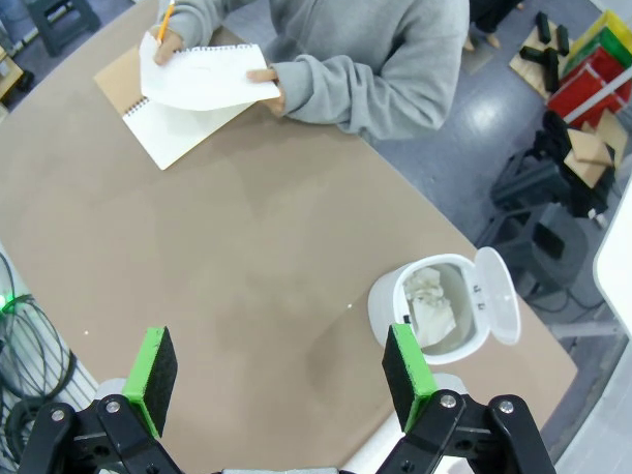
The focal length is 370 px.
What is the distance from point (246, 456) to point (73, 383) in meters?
0.402

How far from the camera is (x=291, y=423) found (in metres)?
0.515

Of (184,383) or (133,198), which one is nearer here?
(184,383)

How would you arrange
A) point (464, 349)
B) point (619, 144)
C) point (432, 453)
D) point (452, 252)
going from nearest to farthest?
1. point (432, 453)
2. point (464, 349)
3. point (452, 252)
4. point (619, 144)

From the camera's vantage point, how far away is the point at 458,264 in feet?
1.501

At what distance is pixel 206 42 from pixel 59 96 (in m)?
0.318

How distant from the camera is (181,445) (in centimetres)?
49.0

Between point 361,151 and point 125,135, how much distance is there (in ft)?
1.344

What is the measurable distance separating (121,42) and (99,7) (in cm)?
161.9

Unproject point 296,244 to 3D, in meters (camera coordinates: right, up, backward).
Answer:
(-0.030, -0.012, -0.573)

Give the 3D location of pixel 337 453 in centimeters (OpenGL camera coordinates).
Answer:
(3.4, -33.2, -51.1)

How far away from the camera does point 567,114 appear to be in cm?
165.7

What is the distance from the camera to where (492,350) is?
0.570m

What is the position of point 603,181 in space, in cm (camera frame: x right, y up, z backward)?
(111.0, 22.1, -114.2)

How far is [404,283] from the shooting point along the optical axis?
1.548 feet

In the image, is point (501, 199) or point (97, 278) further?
point (501, 199)

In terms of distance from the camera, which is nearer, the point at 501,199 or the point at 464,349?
the point at 464,349

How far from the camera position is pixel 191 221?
564mm

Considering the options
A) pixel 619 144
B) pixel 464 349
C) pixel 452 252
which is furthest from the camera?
pixel 619 144

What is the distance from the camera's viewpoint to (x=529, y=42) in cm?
190.6

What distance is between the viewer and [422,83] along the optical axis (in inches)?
21.36

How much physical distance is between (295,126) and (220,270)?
0.267 metres

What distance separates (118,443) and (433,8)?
59.9 centimetres
